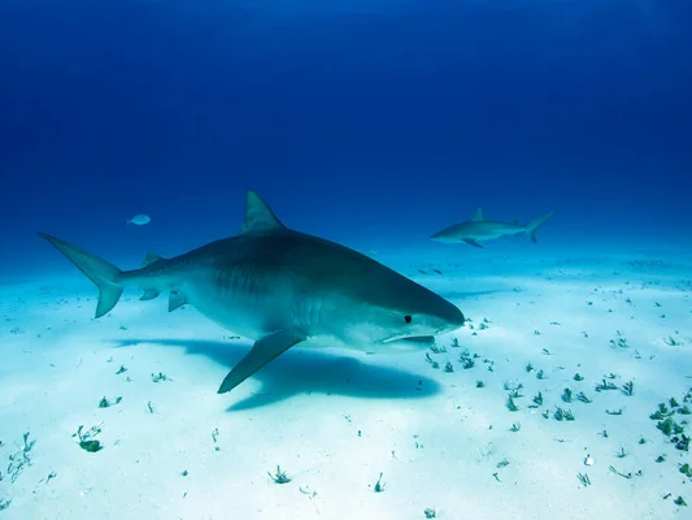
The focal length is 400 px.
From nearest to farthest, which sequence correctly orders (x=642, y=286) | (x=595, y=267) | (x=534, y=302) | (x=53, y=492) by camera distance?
(x=53, y=492), (x=534, y=302), (x=642, y=286), (x=595, y=267)

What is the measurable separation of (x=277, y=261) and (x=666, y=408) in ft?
14.3

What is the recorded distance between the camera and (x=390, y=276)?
410cm

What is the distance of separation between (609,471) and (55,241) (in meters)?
6.99

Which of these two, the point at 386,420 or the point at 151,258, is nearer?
the point at 386,420

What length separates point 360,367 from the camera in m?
5.60

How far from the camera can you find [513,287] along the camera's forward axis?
12.4m

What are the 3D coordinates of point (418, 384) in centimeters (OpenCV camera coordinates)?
(89, 153, 492)

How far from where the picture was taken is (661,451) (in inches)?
133

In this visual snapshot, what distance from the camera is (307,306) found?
4145 millimetres

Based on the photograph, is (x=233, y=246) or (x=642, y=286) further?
(x=642, y=286)

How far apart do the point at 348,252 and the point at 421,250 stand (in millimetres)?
30495

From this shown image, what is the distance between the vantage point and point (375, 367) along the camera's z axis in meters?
5.58

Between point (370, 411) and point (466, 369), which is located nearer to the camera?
point (370, 411)

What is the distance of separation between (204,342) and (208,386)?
2.25 meters

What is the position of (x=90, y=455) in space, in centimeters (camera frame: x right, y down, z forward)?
(-230, 176, 360)

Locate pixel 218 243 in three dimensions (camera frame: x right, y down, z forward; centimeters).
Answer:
(-175, -22, 549)

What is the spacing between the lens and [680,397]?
14.6 ft

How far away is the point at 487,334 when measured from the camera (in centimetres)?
720

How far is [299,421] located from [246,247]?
2216 mm

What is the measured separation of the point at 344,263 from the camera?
4.30 metres

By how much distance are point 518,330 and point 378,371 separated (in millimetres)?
3390

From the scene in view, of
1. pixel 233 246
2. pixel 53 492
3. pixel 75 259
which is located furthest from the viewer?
pixel 75 259
